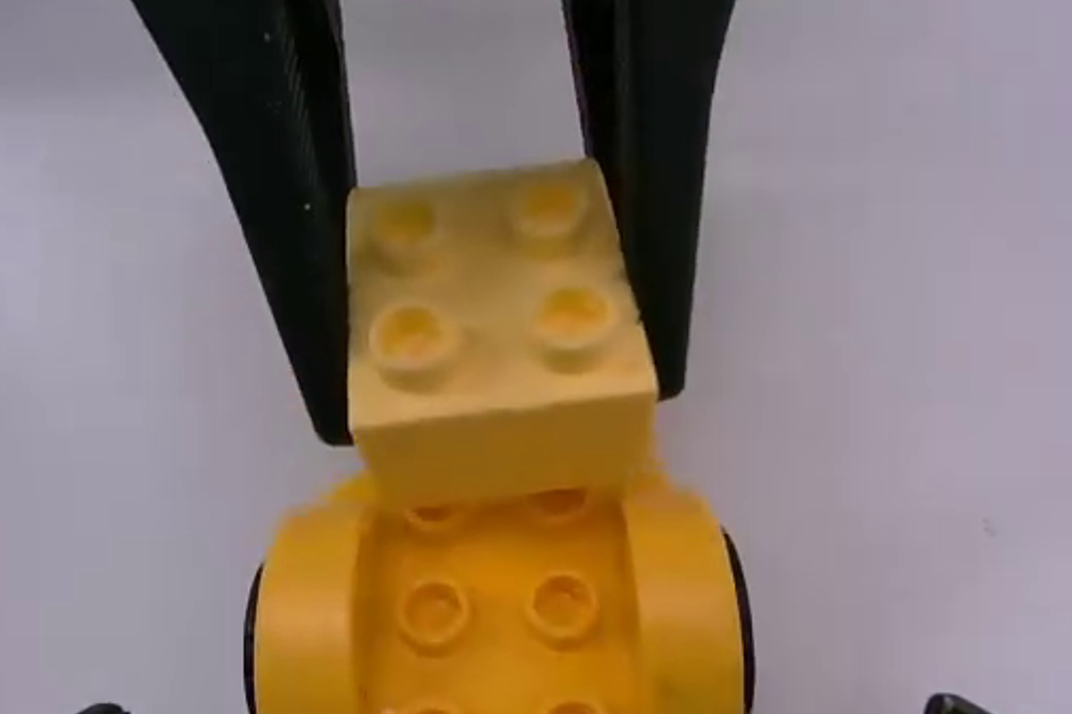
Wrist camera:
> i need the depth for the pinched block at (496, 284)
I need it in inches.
3.6in
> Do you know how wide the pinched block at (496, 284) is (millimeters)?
31mm
